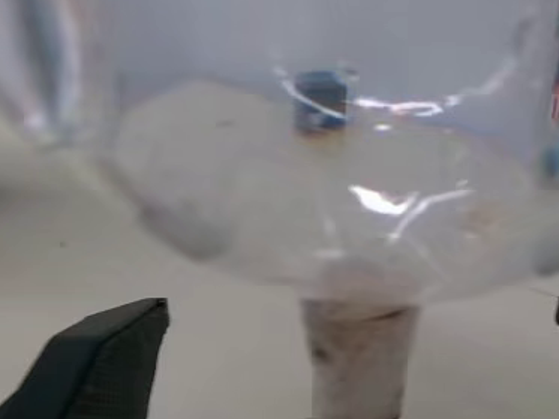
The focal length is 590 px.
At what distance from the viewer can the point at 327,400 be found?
0.08 m

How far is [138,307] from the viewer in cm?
9.4

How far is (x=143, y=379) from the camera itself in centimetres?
8.7

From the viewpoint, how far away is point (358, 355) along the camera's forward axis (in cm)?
7.4

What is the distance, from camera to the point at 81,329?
0.08 m

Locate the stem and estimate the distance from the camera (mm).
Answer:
(352, 398), 78 mm

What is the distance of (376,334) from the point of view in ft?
0.23
